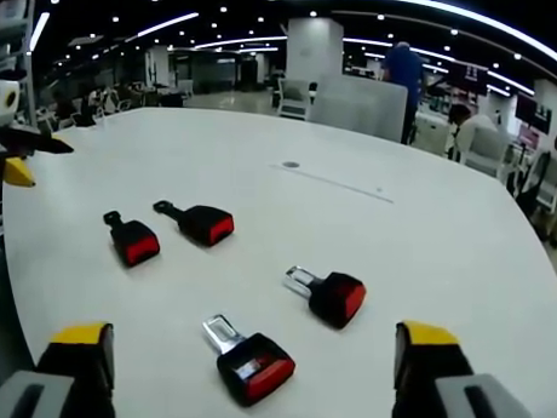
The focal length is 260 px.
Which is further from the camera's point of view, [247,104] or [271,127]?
[247,104]

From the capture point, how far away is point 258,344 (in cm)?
17.8

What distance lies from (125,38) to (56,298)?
7.330m

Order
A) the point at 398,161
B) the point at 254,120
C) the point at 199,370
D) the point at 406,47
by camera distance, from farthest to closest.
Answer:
the point at 406,47
the point at 254,120
the point at 398,161
the point at 199,370

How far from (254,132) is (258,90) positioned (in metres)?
5.775

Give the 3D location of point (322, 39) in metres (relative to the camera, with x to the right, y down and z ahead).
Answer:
(1.151, -3.889, 4.925)

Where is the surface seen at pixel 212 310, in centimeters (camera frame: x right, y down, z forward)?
(-6.3, 10.0, 23.0)

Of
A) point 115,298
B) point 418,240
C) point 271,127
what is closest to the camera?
point 115,298

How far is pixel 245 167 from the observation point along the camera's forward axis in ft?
1.860

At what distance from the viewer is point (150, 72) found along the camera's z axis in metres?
5.316

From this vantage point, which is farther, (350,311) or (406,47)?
(406,47)

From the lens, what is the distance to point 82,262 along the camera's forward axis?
255mm

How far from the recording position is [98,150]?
0.688 meters

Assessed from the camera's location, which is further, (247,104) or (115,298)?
(247,104)

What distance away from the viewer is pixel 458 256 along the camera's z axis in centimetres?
33.0

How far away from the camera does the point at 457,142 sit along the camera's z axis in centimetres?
201.7

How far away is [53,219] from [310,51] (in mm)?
6211

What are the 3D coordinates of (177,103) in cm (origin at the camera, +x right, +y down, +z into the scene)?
(-221.4, -240.9, 510.2)

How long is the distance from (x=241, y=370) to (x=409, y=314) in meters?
0.189

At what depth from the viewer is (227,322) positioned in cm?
21.6

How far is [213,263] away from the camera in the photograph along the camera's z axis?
28.9cm

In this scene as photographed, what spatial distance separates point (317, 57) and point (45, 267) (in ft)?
20.392

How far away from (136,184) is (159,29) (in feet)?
23.332
